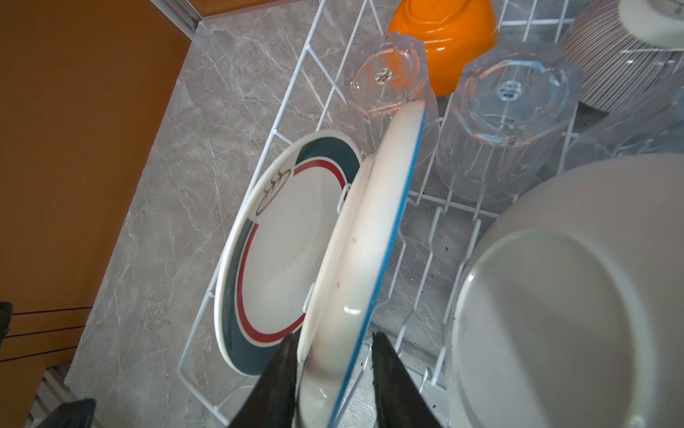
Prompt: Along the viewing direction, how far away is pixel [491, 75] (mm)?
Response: 155 mm.

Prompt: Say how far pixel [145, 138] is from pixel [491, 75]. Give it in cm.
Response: 63.3 cm.

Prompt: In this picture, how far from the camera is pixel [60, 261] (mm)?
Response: 440 mm.

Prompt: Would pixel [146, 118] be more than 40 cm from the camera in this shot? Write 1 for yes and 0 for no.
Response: 1

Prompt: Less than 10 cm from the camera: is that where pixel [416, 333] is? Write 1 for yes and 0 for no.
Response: 0

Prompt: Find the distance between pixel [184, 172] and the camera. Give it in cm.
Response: 42.8 cm.

